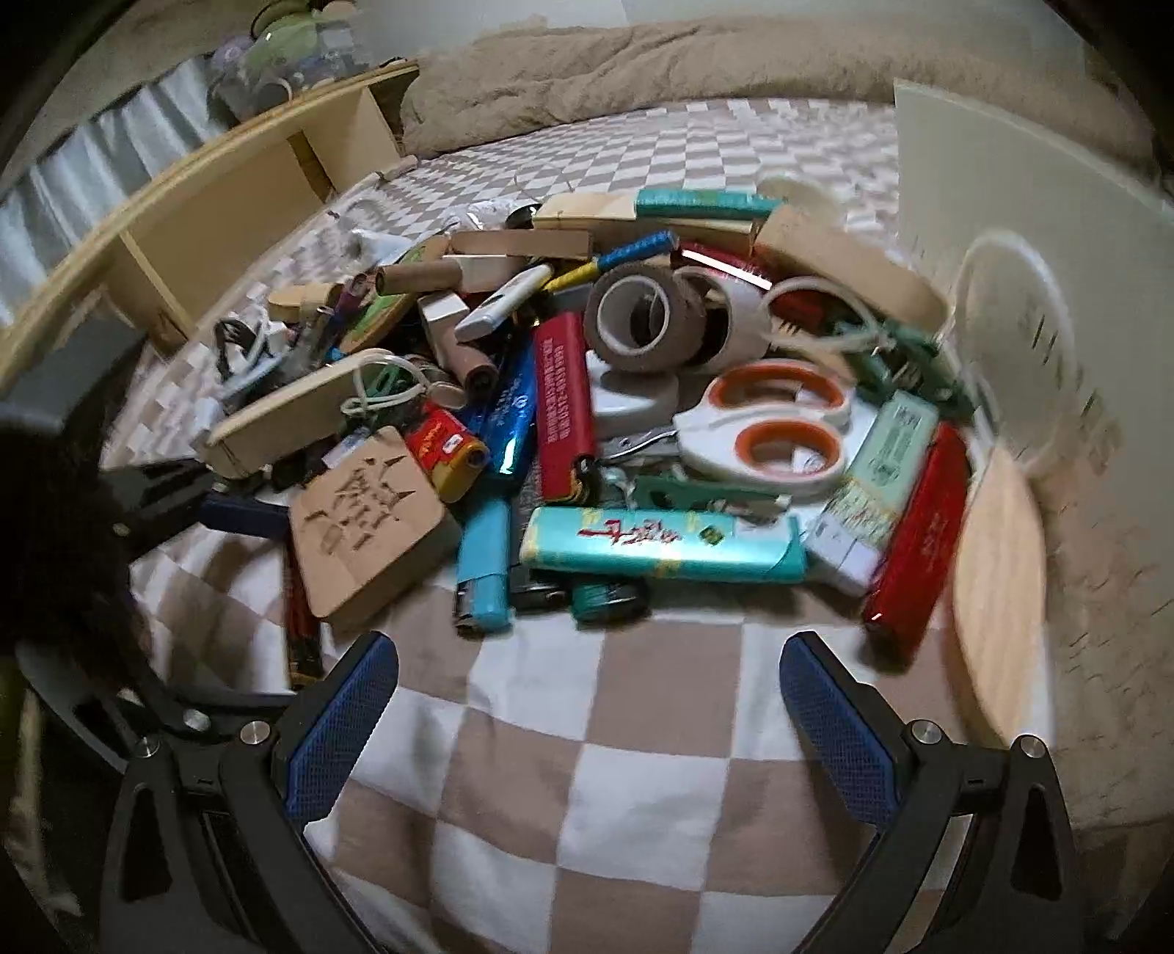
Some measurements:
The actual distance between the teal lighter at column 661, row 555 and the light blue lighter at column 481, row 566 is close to 6 cm.
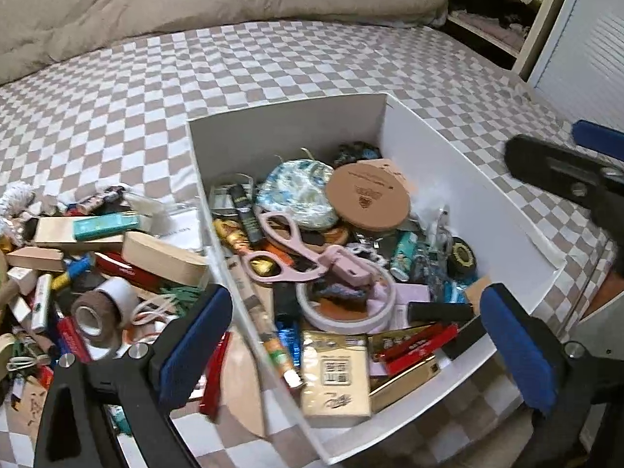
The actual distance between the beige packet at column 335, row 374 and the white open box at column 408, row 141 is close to 29 cm.
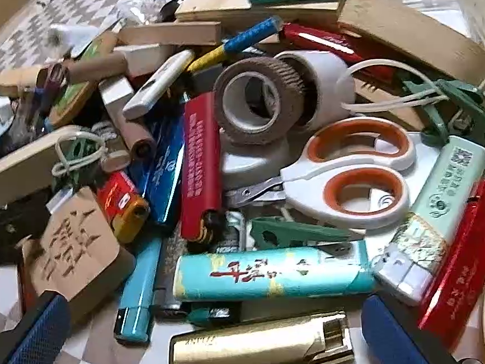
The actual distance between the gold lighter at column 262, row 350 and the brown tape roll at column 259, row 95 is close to 12 cm.
